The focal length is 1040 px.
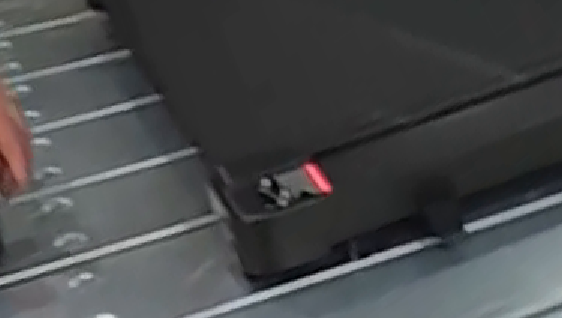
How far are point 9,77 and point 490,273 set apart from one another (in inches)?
21.55

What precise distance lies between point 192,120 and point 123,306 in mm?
410

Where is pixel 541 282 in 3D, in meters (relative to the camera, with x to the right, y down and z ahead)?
(0.188, 0.089, 0.744)

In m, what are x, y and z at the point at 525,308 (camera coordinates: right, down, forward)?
(0.172, 0.105, 0.725)

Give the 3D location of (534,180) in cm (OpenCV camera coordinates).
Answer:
(20.3, 1.7, 82.6)

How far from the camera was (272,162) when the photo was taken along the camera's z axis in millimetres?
770

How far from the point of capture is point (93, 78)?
107.0 cm

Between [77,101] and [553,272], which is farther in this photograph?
[77,101]

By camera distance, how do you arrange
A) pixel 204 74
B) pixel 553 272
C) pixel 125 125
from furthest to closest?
pixel 204 74 > pixel 125 125 > pixel 553 272

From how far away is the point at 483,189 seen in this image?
804 mm

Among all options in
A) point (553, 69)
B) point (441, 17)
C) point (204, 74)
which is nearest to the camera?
point (553, 69)

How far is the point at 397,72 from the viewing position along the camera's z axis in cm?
125.2

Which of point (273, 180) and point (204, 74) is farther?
point (204, 74)

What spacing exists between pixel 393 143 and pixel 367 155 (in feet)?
0.07

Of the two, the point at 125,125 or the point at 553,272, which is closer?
the point at 553,272

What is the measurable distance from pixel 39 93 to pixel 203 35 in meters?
0.19

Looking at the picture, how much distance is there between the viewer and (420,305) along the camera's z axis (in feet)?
2.44

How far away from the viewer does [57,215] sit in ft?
2.81

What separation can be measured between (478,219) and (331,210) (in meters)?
0.12

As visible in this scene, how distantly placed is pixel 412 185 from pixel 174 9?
16.63 inches

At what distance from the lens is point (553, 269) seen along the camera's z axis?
2.485 feet

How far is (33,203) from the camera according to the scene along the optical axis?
87.9 centimetres

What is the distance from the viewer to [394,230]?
2.589 ft
